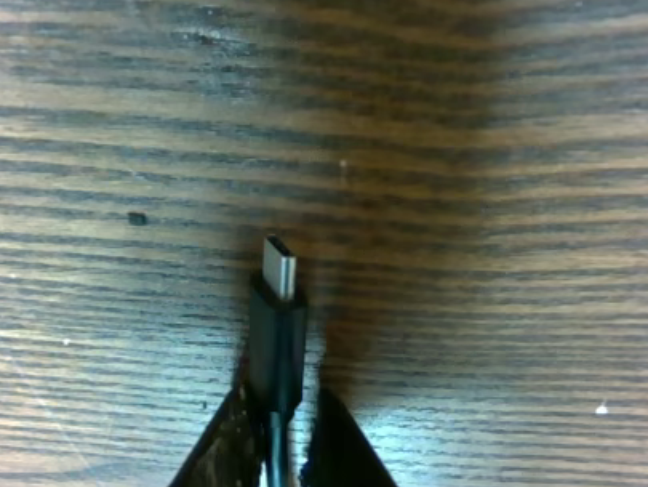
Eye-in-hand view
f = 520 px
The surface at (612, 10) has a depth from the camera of 6.6 cm.
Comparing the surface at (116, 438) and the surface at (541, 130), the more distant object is the surface at (116, 438).
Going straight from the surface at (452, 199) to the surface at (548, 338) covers 3.0 cm.
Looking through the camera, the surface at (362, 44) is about 6.8 cm away.
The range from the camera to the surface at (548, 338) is 8.8 cm.
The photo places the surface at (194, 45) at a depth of 6.9 cm.
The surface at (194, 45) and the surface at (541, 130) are 4.9 cm apart.
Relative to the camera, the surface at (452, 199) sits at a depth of 7.8 cm.
